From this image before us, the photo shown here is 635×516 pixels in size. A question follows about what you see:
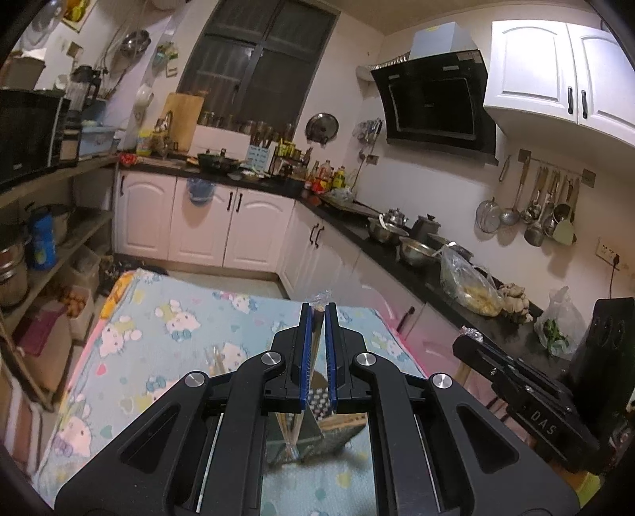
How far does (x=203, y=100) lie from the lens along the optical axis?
4.992ft

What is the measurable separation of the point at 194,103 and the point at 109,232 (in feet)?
3.811

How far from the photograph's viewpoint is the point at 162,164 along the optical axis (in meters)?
1.232

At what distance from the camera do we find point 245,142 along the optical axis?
1.823 m

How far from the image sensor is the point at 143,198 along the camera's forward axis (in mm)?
1215

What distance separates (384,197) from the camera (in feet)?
5.476

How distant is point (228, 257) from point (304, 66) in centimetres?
181.6

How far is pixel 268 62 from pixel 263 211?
4.681ft

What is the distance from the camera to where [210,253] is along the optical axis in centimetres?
157.2

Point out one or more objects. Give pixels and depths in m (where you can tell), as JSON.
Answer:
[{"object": "Hello Kitty cloth", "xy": [158, 341], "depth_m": 0.388}, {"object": "black counter", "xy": [392, 255], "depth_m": 0.848}, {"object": "dark mesh utensil basket", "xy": [317, 401]}]

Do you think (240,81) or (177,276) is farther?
(240,81)

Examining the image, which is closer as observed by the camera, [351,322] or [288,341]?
[288,341]

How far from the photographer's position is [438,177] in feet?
4.155

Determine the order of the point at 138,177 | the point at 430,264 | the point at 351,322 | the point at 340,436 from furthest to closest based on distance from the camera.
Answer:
the point at 138,177 > the point at 430,264 > the point at 351,322 > the point at 340,436

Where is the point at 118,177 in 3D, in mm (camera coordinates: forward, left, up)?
(1067, 1207, 461)

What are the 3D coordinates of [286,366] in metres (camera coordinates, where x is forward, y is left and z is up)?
(0.078, 0.010, -0.039)

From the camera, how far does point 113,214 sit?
1.124m

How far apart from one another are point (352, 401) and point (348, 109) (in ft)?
7.831
